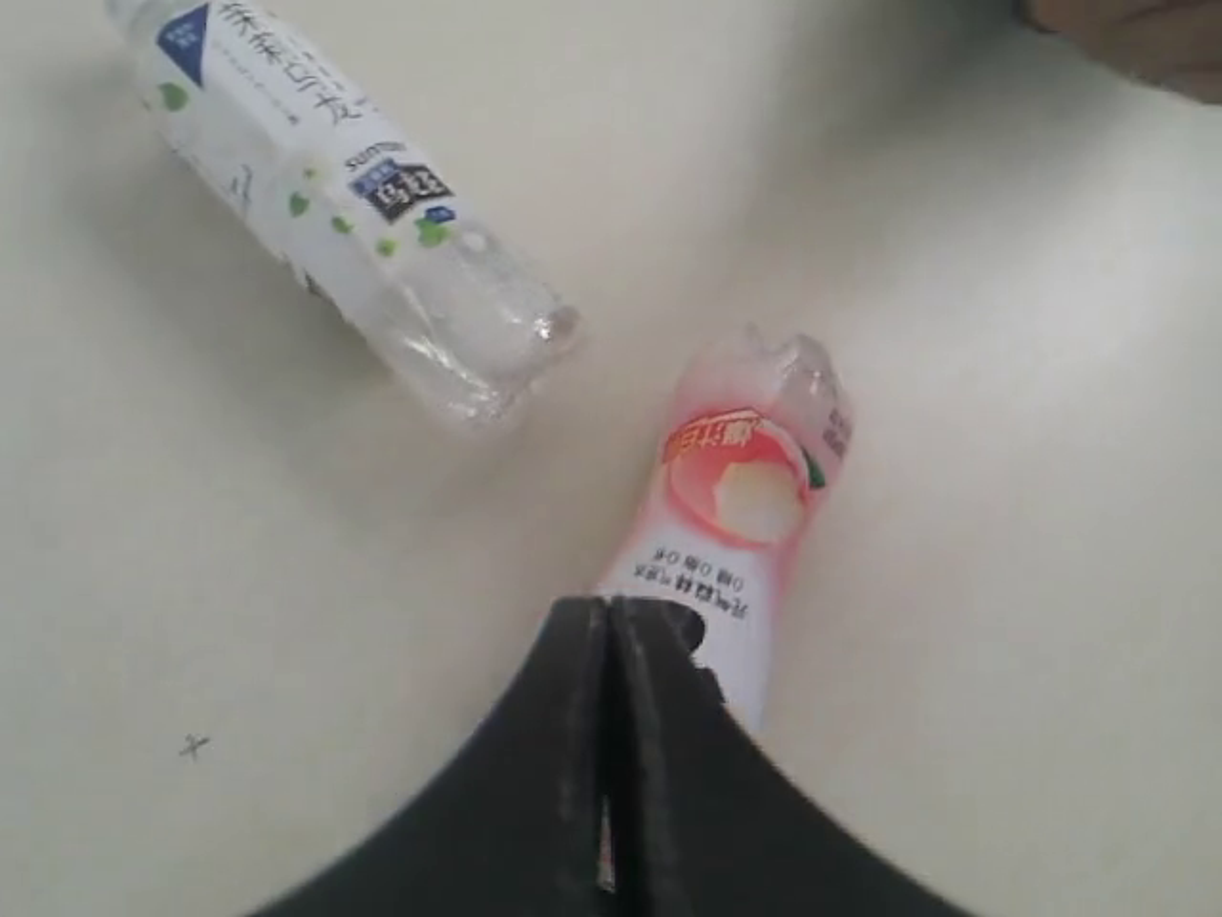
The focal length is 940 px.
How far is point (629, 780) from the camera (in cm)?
9.1
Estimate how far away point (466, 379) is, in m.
0.310
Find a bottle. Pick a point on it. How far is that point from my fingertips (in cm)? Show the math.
Where the fingertips would meet: pixel (620, 666), depth ~ 12.0 cm
Bottle: pixel (281, 134), depth ~ 31.1 cm
Forward = object depth - fingertip depth = 31.1 - 12.0 = 19.1 cm
Right of the fingertips ~ -10.9 cm
Down from the fingertips ~ -12.4 cm
Distance = sqrt(forward**2 + right**2 + down**2) = sqrt(19.1**2 + (-10.9)**2 + (-12.4)**2) = 25.2 cm
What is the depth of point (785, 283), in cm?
40.4
